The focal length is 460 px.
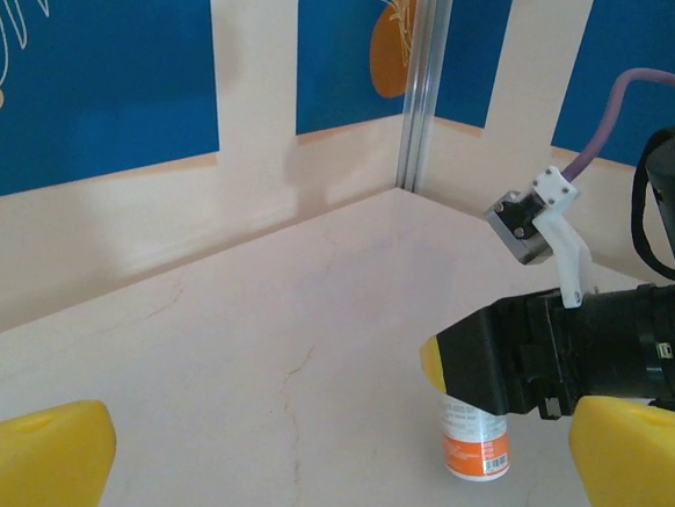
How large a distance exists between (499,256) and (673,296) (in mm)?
419

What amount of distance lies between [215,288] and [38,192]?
7.85 inches

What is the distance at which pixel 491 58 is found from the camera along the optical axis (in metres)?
0.707

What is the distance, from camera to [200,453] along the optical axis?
0.339 m

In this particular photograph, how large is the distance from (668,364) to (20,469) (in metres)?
0.247

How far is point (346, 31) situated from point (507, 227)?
0.485 m

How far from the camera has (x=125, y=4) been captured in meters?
0.426

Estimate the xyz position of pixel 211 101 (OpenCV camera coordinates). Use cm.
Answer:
(-14.7, -17.7, 52.9)

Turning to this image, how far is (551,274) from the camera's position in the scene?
1.970ft

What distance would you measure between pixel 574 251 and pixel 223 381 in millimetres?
300

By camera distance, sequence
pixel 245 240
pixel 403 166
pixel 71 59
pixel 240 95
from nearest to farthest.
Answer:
pixel 71 59, pixel 240 95, pixel 245 240, pixel 403 166

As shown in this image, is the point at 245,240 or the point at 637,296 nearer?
the point at 637,296

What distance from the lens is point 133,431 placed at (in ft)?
1.151

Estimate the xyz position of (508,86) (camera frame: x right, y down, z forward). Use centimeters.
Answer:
(26.4, -25.8, 70.1)

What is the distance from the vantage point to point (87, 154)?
17.79 inches

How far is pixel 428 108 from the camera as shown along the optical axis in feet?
2.618

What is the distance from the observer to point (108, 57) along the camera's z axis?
0.433m

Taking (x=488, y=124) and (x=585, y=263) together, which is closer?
(x=585, y=263)

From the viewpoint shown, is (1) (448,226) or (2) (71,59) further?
(1) (448,226)

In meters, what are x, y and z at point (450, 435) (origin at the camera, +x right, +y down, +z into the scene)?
(0.073, 0.117, 0.293)

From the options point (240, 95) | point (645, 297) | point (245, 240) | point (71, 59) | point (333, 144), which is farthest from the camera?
point (333, 144)

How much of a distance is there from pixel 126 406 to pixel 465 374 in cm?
27.6

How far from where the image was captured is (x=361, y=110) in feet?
2.372
